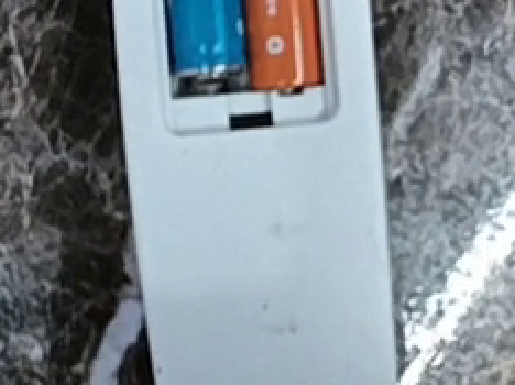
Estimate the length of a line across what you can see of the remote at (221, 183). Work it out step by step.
Physical span: about 3.5 cm
Edge pixels: (127, 190), (384, 171)
Span in pixels = sqrt((384 - 127)^2 + (190 - 171)^2) = 258 px
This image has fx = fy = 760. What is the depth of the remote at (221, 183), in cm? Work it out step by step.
Distance from the camera = focal length * physical span / span in pixels = 760 * 3.5 / 258 = 10.3 cm
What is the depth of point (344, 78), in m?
0.104
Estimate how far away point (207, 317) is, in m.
0.101
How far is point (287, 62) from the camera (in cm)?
10.2
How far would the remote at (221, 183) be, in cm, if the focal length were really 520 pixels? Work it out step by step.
Distance from the camera = focal length * physical span / span in pixels = 520 * 3.5 / 258 = 7.1 cm
